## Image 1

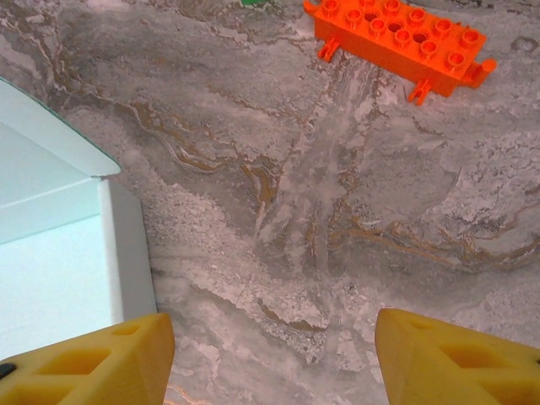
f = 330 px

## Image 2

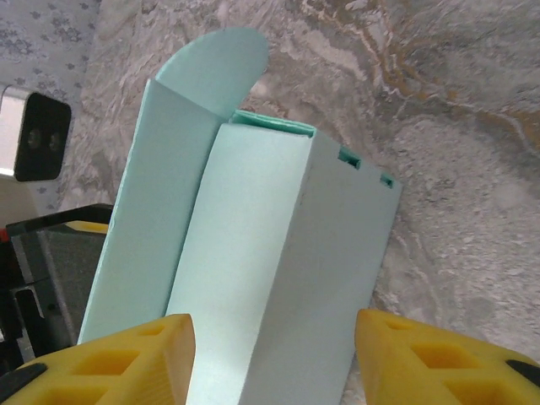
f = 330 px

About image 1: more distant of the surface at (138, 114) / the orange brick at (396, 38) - the surface at (138, 114)
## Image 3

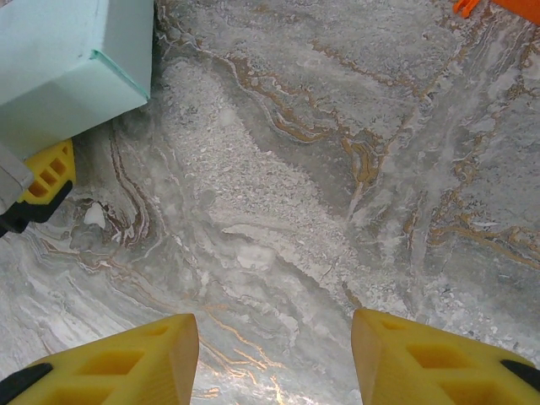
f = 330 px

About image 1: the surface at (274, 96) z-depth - 0.215 metres
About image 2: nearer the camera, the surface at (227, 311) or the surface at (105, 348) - the surface at (105, 348)
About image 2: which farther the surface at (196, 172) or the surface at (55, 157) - the surface at (55, 157)
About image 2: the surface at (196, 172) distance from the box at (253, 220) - 0.029 metres
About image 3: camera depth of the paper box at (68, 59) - 0.178 metres
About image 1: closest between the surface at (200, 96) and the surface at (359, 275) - the surface at (359, 275)
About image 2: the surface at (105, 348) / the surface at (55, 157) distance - 0.140 metres
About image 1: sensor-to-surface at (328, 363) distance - 0.172 metres
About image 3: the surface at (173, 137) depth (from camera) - 0.230 metres
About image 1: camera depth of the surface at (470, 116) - 0.193 metres
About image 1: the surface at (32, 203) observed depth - 0.181 metres
